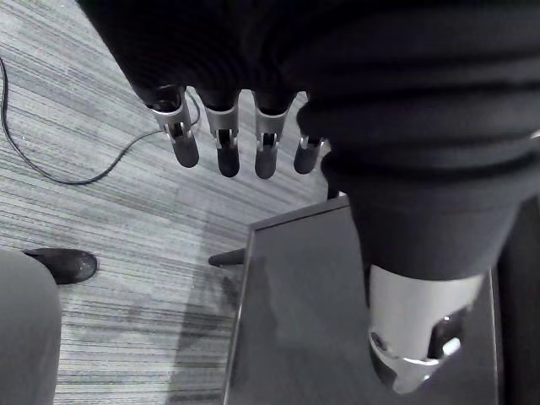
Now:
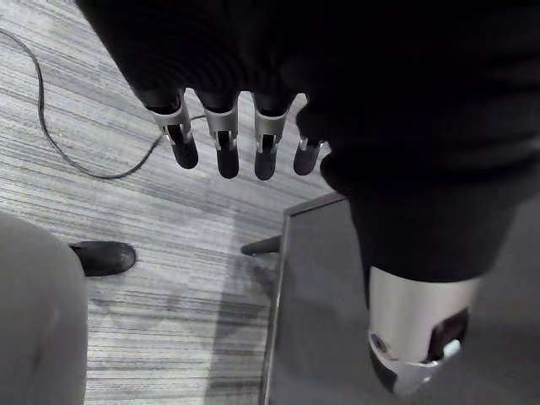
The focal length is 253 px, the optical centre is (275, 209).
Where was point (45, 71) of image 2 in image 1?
[11, 72]
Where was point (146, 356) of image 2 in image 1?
[102, 369]
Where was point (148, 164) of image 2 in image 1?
[116, 171]
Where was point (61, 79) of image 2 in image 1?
[27, 81]
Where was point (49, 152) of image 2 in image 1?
[10, 154]
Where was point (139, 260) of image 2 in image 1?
[100, 269]
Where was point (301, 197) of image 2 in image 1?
[269, 211]
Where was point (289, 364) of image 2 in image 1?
[250, 373]
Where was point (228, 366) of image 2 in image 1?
[189, 379]
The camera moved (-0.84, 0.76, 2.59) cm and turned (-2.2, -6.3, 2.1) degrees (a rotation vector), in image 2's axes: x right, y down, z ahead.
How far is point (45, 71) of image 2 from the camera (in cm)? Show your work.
In image 1: (11, 72)
Lens distortion: too large to triangulate
Depth ≈ 51.2 cm
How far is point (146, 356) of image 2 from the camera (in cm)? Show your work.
In image 1: (102, 369)
Lens distortion: small
With the camera's turn undone = (102, 369) rotated by (2.2, 6.3, -2.1) degrees = (149, 351)
Parallax in y = 351 - 356 = -5 px, too small to triangulate
Depth ≈ 53.0 cm
